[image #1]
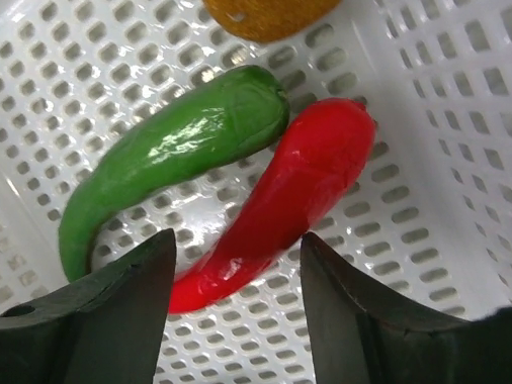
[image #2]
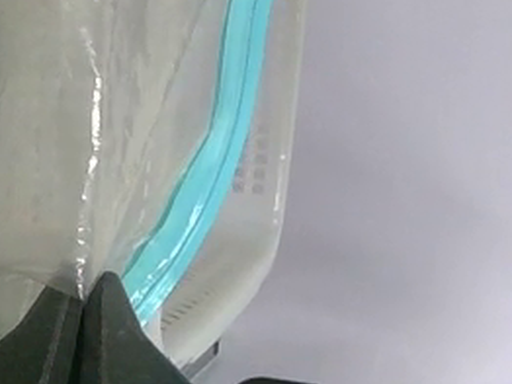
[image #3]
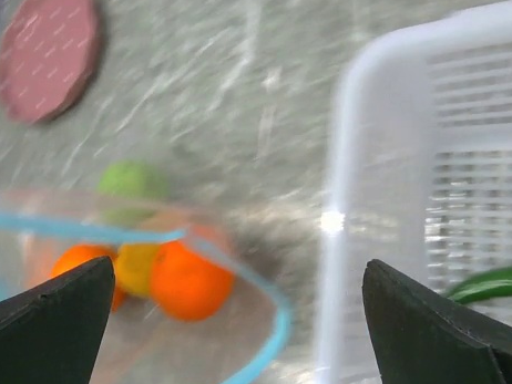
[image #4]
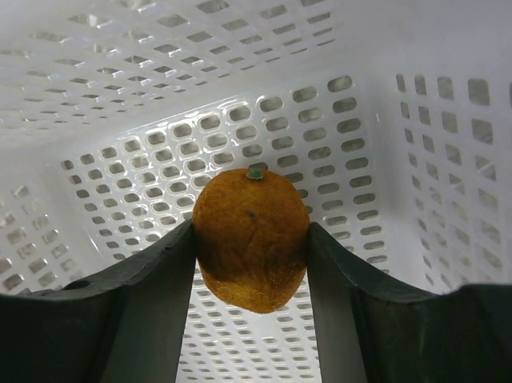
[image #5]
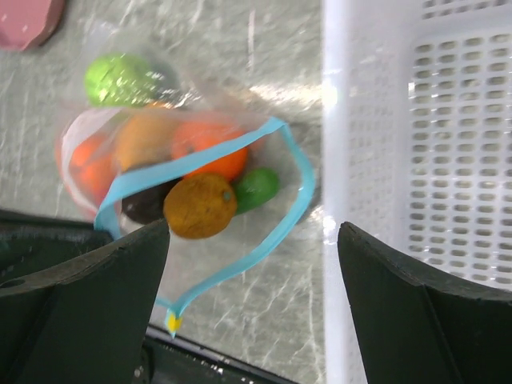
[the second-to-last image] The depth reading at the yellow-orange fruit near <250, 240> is 0.124 meters.
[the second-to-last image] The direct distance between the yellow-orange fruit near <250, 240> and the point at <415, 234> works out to 0.085 meters.
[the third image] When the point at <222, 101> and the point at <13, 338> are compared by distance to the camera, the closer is the point at <13, 338>.
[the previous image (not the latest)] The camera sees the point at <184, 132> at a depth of 0.158 meters.
